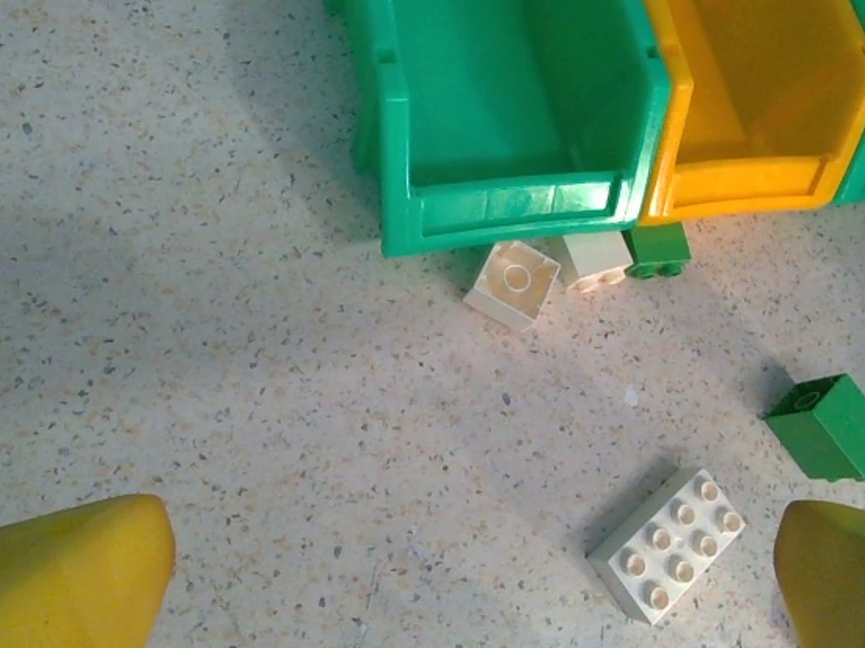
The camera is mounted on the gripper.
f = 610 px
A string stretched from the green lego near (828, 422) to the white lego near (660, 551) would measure 10.5 centimeters.
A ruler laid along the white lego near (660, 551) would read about 6.5 centimeters.
